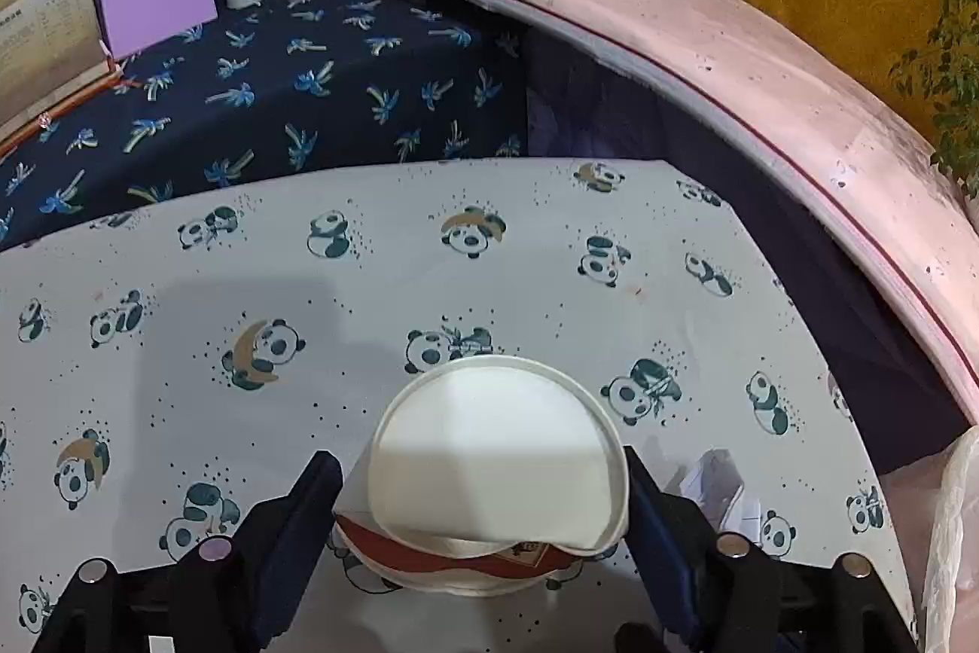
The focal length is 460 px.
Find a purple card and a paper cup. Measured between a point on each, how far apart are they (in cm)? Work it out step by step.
Purple card: at (140, 10), depth ≈ 39.2 cm
Paper cup: at (496, 452), depth ≈ 8.6 cm
Difference across the image ≈ 64.7 cm
Depth difference = 39.2 - 8.6 = 30.6 cm
Total distance = √(difference across the image² + depth difference²) = √(64.7² + 30.6²) = 71.6 cm
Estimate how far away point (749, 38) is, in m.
0.500
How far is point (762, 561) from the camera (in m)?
0.064
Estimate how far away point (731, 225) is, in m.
0.268
